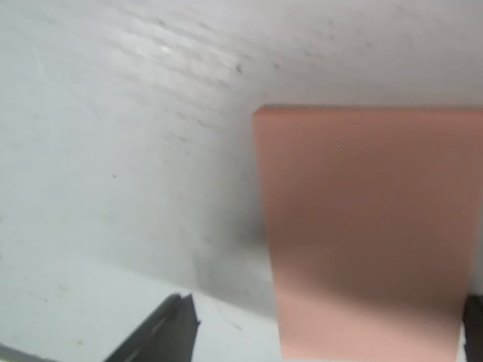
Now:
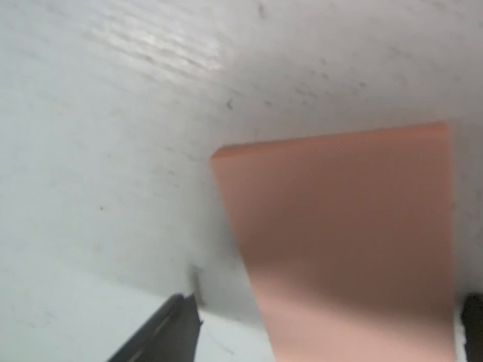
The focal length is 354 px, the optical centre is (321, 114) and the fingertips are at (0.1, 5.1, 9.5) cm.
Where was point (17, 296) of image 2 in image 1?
[31, 268]
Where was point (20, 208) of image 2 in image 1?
[35, 177]
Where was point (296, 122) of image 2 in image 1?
[304, 86]
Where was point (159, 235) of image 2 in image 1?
[170, 204]
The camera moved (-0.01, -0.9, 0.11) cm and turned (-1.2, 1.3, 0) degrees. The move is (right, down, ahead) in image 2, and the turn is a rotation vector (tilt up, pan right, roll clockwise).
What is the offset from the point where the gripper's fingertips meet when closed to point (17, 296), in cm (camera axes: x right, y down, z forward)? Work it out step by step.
Same point in image 1: (31, 268)
Lens distortion: small
Without the rotation = (31, 268) rotated by (1.2, -1.3, 0) degrees = (20, 262)
Disparity in y = 262 - 296 = -34 px
Pixels from centre = 262 - 114 = 148 px
Depth = (focal length * move down - pixels from centre * move ahead) / disparity = (354 * (-0.9) - 148 * 0.11) / (-34) = (-318.6 - 16.28) / (-34) = -334.88 / (-34) = 9.8 cm
Right of the camera ≈ -8.5 cm
Down from the camera ≈ 4.7 cm
Offset = (right, down, depth) - fingertips = (-8.5, 4.7, 9.8) - (0.1, 5.1, 9.5) = (-8.6, -0.4, 0.3) cm
If I closed now, would that point be between the fingertips? no
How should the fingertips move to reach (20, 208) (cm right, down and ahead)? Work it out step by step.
Same point in image 1: (35, 177)
Lens distortion: small
Without the rotation = (35, 177) rotated by (1.2, -1.3, 0) degrees = (23, 170)
Disparity in y = 170 - 208 = -38 px
Pixels from centre = 170 - 114 = 56 px
Depth = (focal length * move down - pixels from centre * move ahead) / disparity = (354 * (-0.9) - 56 * 0.11) / (-38) = (-318.6 - 6.16) / (-38) = -324.76 / (-38) = 8.5 cm
Right of the camera ≈ -7.3 cm
Down from the camera ≈ 2.1 cm
Offset = (right, down, depth) - fingertips = (-7.3, 2.1, 8.5) - (0.1, 5.1, 9.5) = (-7.4, -3.0, -1.0) cm
If I closed now, would that point be between the fingertips? no
